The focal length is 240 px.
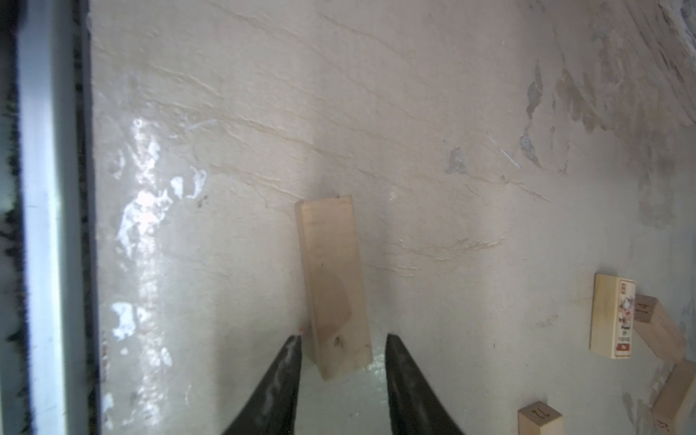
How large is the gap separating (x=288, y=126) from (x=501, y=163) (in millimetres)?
145

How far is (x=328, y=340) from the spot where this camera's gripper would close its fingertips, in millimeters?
9

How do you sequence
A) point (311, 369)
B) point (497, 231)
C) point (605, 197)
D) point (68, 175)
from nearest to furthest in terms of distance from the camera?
point (68, 175)
point (311, 369)
point (497, 231)
point (605, 197)

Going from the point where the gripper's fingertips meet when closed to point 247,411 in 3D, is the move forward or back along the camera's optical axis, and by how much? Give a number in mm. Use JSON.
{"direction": "back", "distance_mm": 33}

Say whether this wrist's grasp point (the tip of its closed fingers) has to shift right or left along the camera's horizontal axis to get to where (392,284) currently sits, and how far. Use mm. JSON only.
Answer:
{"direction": "right", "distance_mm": 28}

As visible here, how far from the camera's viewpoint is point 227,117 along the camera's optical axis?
0.11m

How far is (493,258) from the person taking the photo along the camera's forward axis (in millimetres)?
164

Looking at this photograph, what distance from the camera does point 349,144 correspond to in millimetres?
128

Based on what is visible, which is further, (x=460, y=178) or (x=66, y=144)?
(x=460, y=178)

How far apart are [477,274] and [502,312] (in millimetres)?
34

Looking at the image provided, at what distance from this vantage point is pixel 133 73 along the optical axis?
9.6cm

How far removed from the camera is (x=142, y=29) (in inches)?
3.82

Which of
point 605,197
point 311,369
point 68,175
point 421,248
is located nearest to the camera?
point 68,175

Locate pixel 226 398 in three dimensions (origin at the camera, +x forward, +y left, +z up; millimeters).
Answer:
(106, 51, -75)

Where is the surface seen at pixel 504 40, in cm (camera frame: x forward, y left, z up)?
(17.1, -11.2, 11.4)

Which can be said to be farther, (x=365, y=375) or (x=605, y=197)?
(x=605, y=197)

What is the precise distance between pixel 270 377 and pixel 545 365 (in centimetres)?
21.3

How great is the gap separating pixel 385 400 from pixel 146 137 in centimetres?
16.3

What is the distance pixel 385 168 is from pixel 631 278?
0.902 feet

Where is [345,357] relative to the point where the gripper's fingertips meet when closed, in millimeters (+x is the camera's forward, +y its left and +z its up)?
(9, -2, -6)

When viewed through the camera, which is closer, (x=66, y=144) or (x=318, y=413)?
(x=66, y=144)

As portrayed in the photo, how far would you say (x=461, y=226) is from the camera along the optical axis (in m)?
0.15

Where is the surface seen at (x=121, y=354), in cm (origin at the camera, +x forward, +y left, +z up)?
(9.3, 8.5, -5.0)

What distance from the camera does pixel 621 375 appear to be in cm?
22.0

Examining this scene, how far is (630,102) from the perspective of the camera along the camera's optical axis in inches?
9.17

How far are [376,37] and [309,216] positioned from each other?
103 mm

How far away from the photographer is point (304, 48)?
120mm
